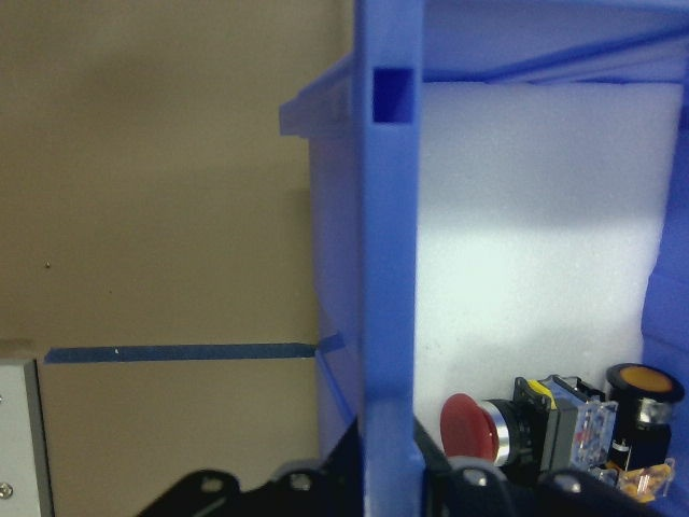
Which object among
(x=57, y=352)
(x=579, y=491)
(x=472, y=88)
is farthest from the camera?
(x=57, y=352)

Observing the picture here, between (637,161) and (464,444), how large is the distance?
187mm

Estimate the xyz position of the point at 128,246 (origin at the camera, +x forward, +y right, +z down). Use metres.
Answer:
(0.296, -0.131, -0.007)

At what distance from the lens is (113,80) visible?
0.279 metres

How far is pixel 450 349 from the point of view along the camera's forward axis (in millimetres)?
289

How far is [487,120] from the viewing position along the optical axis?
25.8 centimetres

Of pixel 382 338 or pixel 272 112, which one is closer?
pixel 382 338

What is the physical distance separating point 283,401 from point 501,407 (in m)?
0.135

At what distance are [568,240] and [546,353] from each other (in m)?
0.070

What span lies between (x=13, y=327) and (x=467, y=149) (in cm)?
28.3

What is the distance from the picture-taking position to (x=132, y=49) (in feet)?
0.911

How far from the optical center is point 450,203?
10.47 inches

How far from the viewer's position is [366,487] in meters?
0.110

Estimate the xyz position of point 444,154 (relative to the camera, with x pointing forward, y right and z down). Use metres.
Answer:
(0.258, 0.049, -0.053)

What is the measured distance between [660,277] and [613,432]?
0.098m

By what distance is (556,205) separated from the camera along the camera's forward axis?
0.279 meters

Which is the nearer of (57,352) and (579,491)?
(579,491)

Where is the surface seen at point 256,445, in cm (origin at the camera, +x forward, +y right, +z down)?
(32.6, -6.0, 12.3)

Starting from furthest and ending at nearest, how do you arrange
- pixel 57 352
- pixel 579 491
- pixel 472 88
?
pixel 57 352, pixel 472 88, pixel 579 491

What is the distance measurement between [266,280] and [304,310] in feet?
0.100

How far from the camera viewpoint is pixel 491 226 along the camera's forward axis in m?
0.275

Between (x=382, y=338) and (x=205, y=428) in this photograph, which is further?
(x=205, y=428)

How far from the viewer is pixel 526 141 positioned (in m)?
0.266
